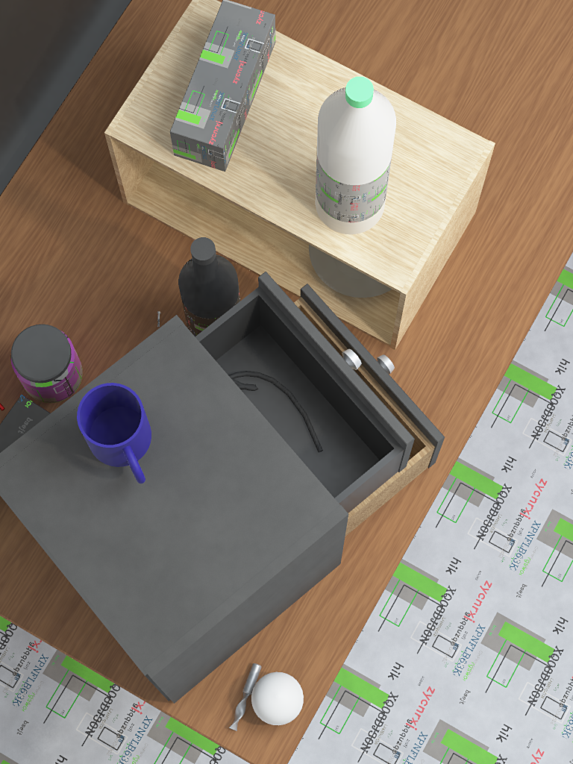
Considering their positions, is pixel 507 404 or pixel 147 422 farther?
pixel 507 404

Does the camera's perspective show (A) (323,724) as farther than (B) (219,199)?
Yes

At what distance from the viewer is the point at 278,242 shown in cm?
219.7

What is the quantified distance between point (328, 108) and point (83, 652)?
0.792m

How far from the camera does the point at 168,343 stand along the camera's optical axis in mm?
1814

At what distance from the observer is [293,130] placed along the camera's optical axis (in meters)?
2.003

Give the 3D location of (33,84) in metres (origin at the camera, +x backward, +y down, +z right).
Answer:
(-2.211, -0.420, -0.357)

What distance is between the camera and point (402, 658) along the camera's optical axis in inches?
110.68

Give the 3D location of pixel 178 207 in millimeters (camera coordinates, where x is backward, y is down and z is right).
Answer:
(-2213, -248, -153)

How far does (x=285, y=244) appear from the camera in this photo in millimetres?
2197

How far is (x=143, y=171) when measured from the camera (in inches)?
86.96

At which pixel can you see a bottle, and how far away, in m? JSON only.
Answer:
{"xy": [207, 286], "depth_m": 1.949}

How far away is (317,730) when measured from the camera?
277.7 centimetres

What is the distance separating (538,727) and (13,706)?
3.066 feet

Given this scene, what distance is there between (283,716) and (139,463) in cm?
41.5

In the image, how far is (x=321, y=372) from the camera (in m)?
1.873

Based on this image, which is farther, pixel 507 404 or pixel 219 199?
pixel 507 404

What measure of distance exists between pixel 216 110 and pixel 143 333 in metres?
0.375
